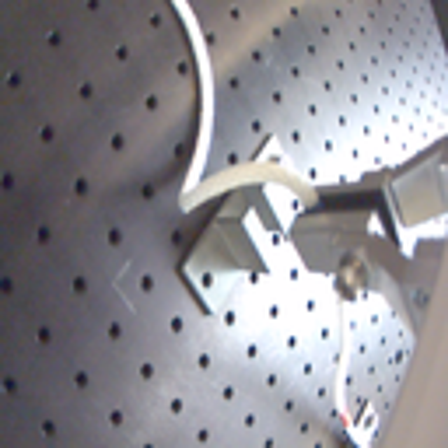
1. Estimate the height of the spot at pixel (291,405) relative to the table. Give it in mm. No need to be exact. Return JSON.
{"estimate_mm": 0}
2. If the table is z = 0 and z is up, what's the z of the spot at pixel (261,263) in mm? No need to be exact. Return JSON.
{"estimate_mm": 25}
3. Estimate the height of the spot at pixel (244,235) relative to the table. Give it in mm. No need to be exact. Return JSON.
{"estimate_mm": 24}
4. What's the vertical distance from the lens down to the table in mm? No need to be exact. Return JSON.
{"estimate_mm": 169}
